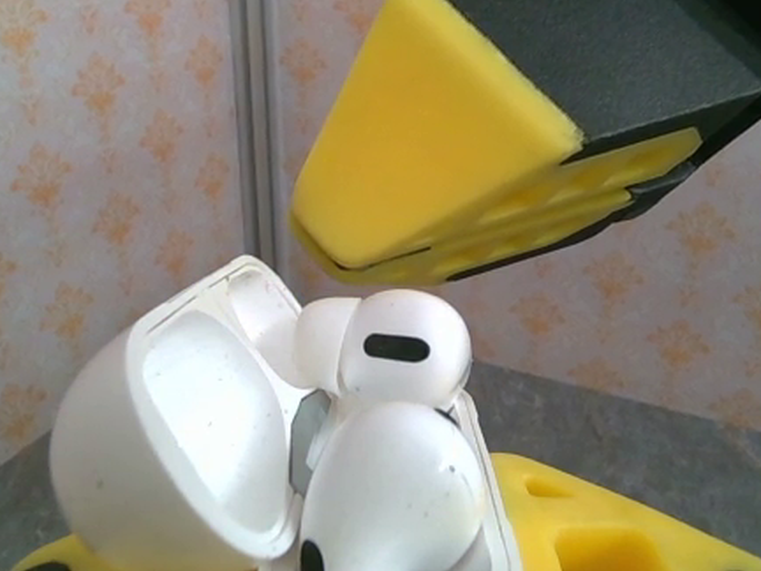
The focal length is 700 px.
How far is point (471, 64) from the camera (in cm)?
8.9
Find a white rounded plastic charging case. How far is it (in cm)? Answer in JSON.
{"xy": [171, 434], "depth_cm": 5.3}
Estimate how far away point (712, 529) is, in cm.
51.7
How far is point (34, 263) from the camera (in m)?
0.571
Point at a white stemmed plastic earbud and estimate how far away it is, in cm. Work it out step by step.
Pixel: (395, 506)
Edge pixels: (308, 488), (474, 538)
Size in pixels = √((474 − 308)² + (538 − 488)²) = 173 px
Actual size ≈ 1.4 cm
Distance = focal length × actual size / size in pixels = 700 × 1.4 / 173 = 5.7 cm
